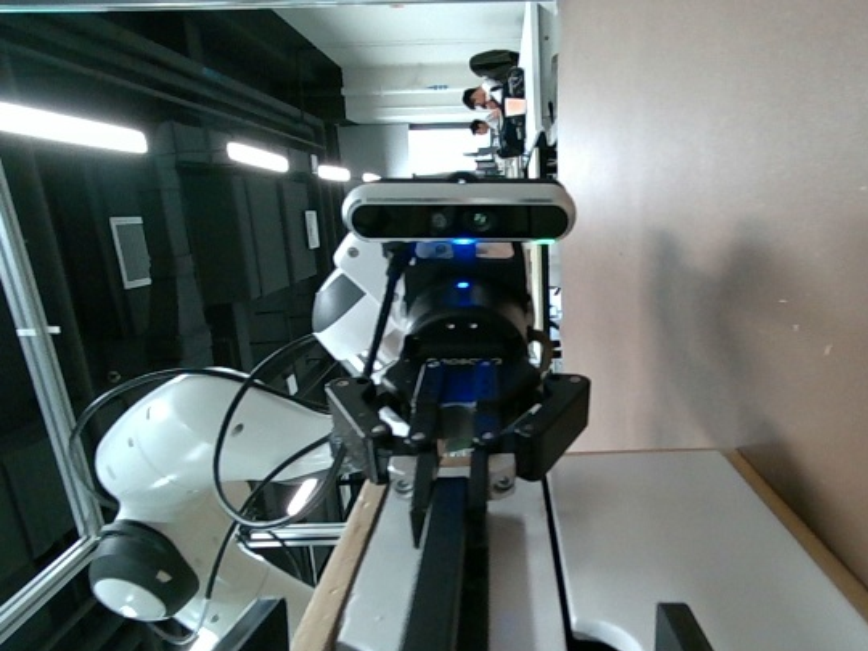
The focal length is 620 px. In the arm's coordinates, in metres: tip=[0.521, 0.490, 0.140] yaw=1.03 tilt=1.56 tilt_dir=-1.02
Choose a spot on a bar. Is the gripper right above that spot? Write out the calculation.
Bar: pixel (442, 597)
Where the gripper would land: (477, 614)
Offset right in the picture ≈ -0.006 m
Offset up in the picture ≈ -0.013 m (measured in the arm's xy plane; from this camera angle, the point appears above the landing spot)
Picture right, in the arm's axes = (cos(yaw), sin(yaw)) = (cos(1.03), sin(1.03)) = (0.515, 0.857)
Picture up, in the arm's axes = (-sin(yaw), cos(yaw)) = (-0.857, 0.515)
Move = offset right × picture right + offset up × picture up = -0.006 × (0.515, 0.857) + (-0.013) × (-0.857, 0.515) = (0.008, -0.012) m
New position = tip + move = (0.521, 0.490) + (0.008, -0.012) = (0.529, 0.478) m
Distance to move = √(0.008² + (-0.012)²) = 0.014 m
Lined up (within 0.02 m)? 0.014 < 0.02, so yes
